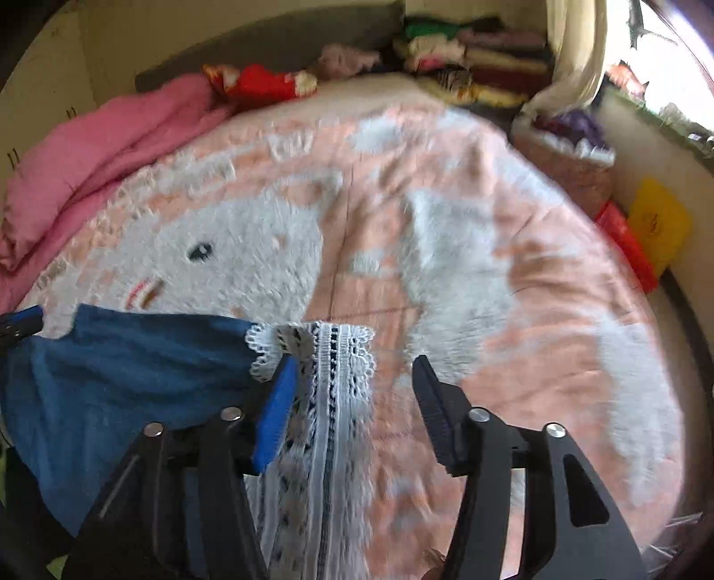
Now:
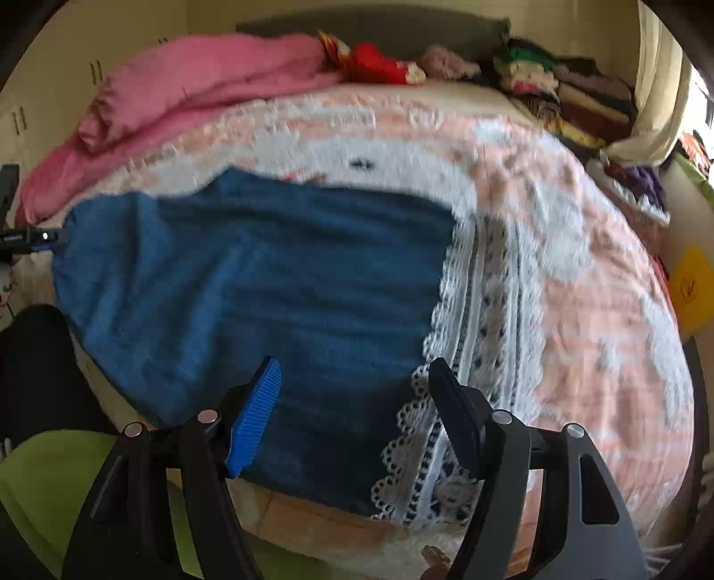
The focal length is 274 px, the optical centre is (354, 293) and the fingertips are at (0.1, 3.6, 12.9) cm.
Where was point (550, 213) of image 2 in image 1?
[437, 249]
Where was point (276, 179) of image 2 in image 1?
[114, 312]
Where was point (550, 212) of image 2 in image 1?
[435, 248]
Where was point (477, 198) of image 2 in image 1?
[320, 265]
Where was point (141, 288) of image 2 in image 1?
[56, 451]
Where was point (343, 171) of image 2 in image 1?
[177, 272]
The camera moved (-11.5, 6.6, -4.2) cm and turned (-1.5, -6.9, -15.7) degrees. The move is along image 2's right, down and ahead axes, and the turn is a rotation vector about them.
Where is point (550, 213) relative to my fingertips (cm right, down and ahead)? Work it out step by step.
In image 1: (437, 249)
Lens distortion: too large to triangulate
Depth ≈ 22.1 cm
Right of the camera ≈ 20.3 cm
Down from the camera ≈ -8.3 cm
Offset = (right, down, depth) - fingertips = (20.3, -8.3, 22.1) - (0.1, 3.6, 12.9) = (20.2, -11.9, 9.2) cm
Between the fingers? no
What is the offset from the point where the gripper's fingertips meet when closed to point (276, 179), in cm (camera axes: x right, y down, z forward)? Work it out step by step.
In image 1: (114, 312)
Lens distortion: too large to triangulate
Depth ≈ 23.1 cm
Right of the camera ≈ -7.3 cm
Down from the camera ≈ -10.6 cm
Offset = (right, down, depth) - fingertips = (-7.3, -10.6, 23.1) - (0.1, 3.6, 12.9) = (-7.4, -14.2, 10.2) cm
Between the fingers? no
